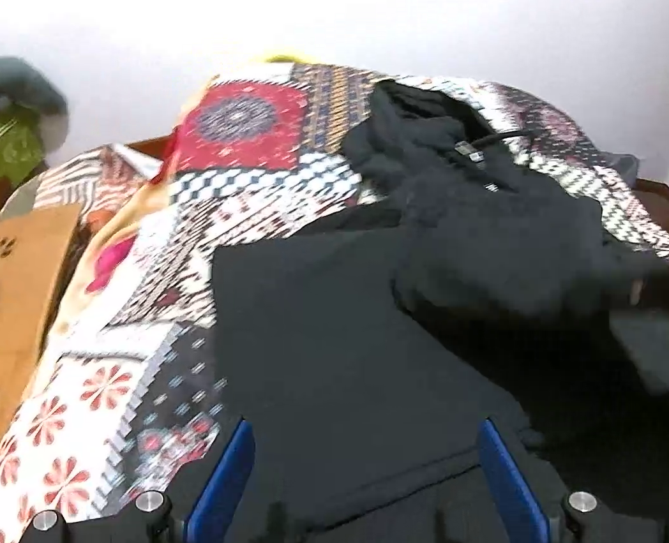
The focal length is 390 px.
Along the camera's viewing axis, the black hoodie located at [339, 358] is 24.1 cm out.
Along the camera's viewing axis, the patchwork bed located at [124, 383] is 22.8 cm out.
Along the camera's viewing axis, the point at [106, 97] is 120.1 cm out.
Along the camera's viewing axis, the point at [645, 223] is 49.0 cm out.
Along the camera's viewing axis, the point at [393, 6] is 112.5 cm out.
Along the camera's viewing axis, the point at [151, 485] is 18.4 cm out.
